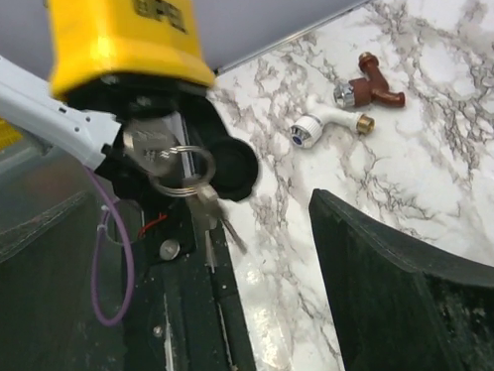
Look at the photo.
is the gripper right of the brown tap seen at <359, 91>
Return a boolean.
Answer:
false
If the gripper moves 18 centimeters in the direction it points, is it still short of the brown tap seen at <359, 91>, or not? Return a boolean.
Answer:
true
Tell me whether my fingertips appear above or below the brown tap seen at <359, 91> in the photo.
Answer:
below
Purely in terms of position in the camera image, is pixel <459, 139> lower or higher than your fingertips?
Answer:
higher
